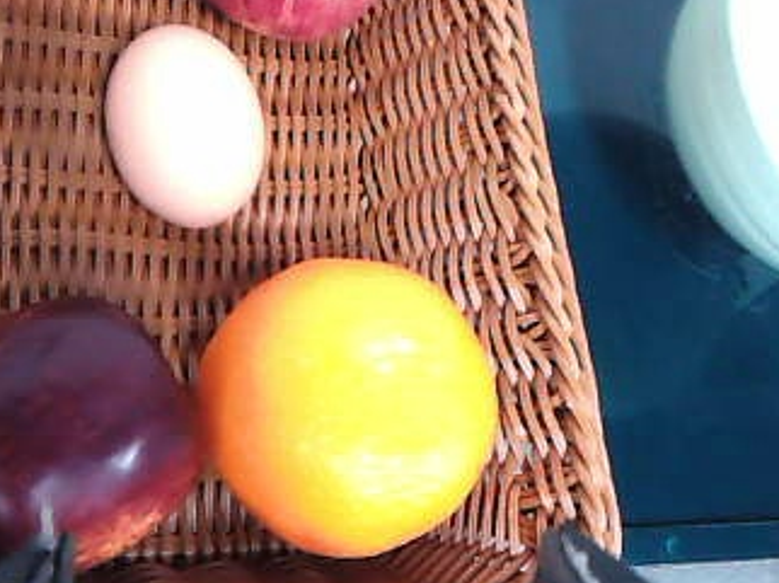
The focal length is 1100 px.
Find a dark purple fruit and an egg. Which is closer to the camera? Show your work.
Dark purple fruit: at (56, 410), depth ≈ 23.5 cm
Egg: at (180, 105), depth ≈ 29.6 cm
Depths: 23.5 < 29.6
Closer to the camera: dark purple fruit
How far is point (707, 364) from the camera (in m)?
0.397
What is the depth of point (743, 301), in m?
0.413
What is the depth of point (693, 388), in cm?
39.1
